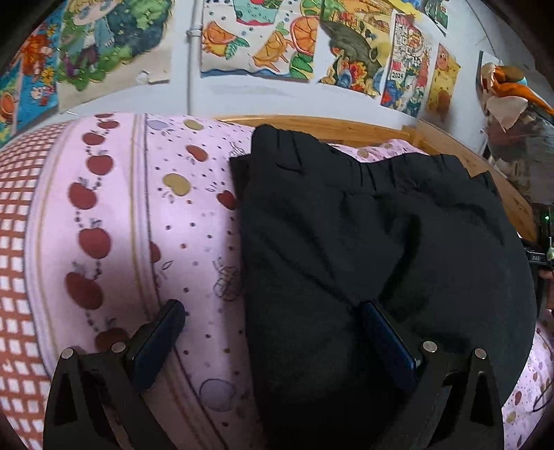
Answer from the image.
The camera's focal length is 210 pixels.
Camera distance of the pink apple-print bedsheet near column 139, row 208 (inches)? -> Approx. 3.7 inches.
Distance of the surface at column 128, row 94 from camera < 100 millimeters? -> No.
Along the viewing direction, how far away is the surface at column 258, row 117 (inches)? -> Approx. 14.9 inches.
